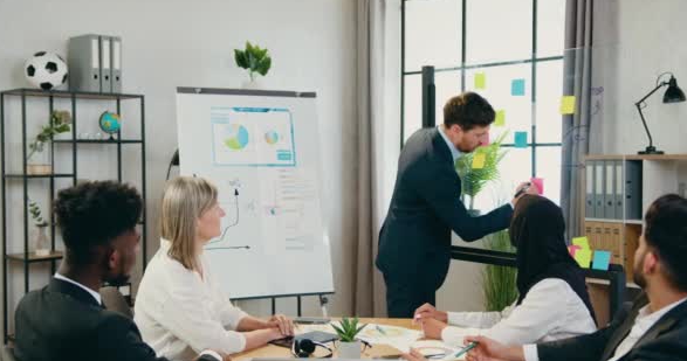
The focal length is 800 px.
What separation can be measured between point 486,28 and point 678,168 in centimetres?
184

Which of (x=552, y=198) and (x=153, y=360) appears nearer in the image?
(x=153, y=360)

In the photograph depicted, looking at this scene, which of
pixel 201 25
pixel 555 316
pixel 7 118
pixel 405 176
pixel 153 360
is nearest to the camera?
pixel 153 360

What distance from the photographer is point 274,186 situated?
4.91 meters

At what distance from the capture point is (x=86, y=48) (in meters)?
4.54

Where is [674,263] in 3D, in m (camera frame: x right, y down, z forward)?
(0.81, 0.20, 1.95)

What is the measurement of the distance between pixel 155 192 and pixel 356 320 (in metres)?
2.88

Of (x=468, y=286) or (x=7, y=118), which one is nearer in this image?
(x=7, y=118)

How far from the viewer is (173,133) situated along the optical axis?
17.2 feet

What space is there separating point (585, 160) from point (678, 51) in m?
0.79

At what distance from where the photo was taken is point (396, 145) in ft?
20.6

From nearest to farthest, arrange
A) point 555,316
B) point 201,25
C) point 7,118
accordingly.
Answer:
point 555,316 < point 7,118 < point 201,25

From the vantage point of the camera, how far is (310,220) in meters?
5.00

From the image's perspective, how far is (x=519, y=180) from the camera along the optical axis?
14.5 feet

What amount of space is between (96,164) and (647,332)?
3675 millimetres

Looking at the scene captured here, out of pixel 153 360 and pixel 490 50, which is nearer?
pixel 153 360

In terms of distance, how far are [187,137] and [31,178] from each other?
0.93m

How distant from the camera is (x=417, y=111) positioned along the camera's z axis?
6263mm

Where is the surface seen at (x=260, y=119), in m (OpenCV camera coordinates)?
(-0.51, -0.37, 4.89)

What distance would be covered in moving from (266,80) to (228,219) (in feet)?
4.57

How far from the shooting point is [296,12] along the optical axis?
593 cm

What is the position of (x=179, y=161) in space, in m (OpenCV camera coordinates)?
(-0.94, -0.11, 4.57)

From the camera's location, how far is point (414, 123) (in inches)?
246
